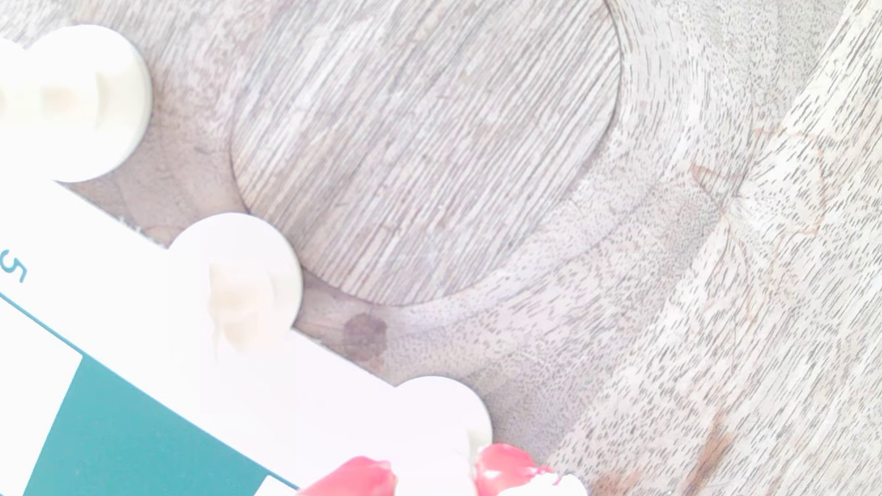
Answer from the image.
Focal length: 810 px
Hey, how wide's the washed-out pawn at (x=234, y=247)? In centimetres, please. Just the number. 1.5
